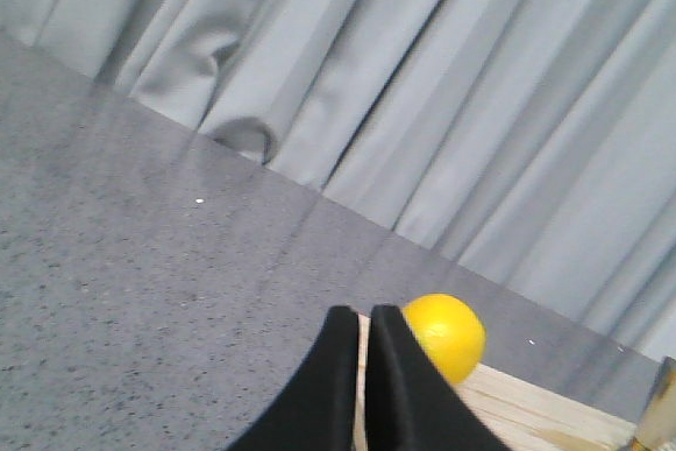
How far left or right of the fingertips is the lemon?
6.1 centimeters right.
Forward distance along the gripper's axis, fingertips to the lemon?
23.6 centimeters.
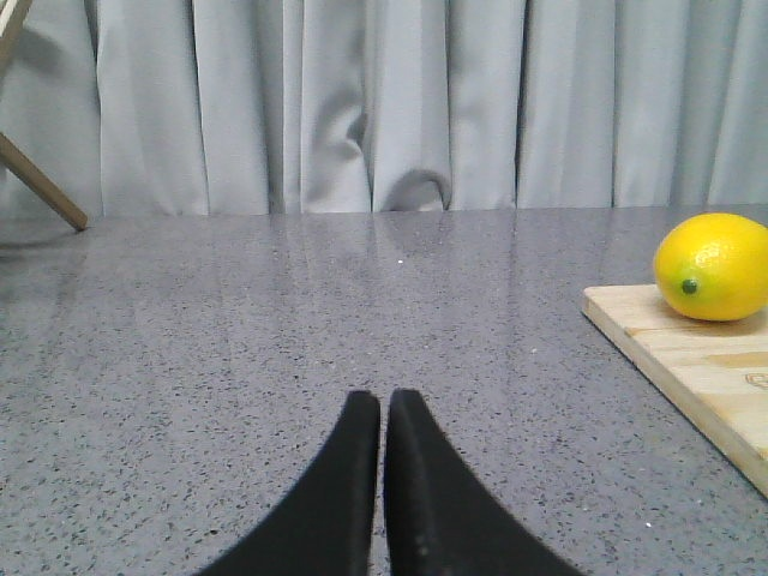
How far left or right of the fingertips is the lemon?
18.4 centimeters right.
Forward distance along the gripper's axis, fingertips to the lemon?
21.0 centimeters.
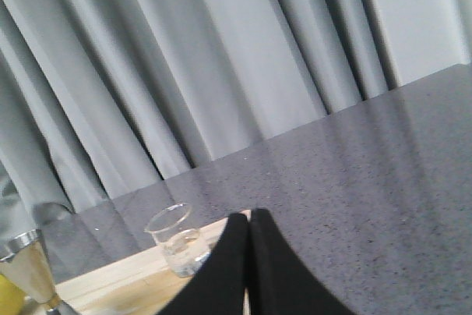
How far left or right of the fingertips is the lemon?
27.0 centimeters left.
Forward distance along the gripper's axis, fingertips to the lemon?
24.8 centimeters.
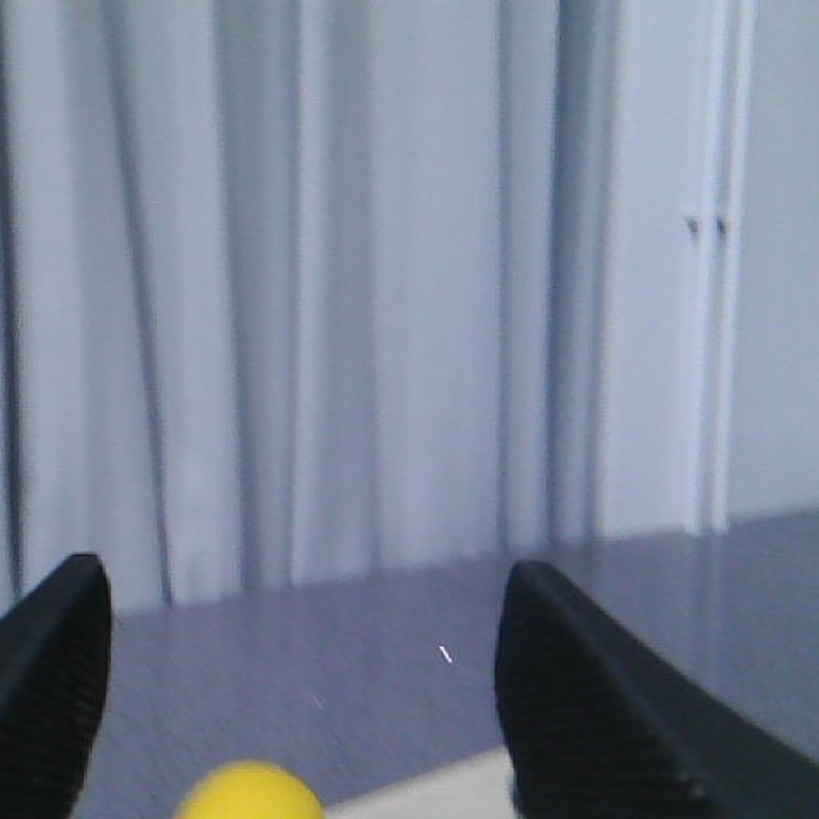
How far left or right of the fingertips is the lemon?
2.5 centimeters left.
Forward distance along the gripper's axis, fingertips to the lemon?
15.3 centimeters.
